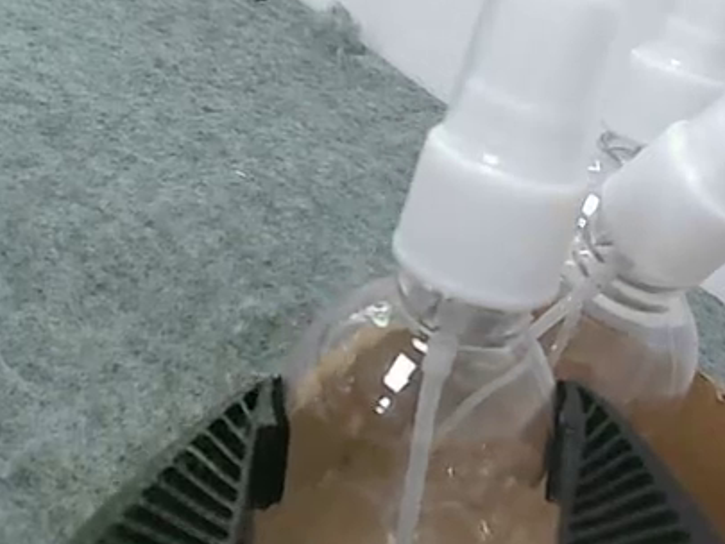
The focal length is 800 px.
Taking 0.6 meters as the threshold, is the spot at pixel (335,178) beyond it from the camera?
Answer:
no
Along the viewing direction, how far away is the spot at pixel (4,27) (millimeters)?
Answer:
321
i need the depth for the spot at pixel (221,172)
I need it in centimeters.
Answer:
29.7
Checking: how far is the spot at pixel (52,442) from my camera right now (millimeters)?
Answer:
199
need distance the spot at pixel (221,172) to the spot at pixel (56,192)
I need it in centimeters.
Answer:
5.8
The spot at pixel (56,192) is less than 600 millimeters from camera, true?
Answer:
yes
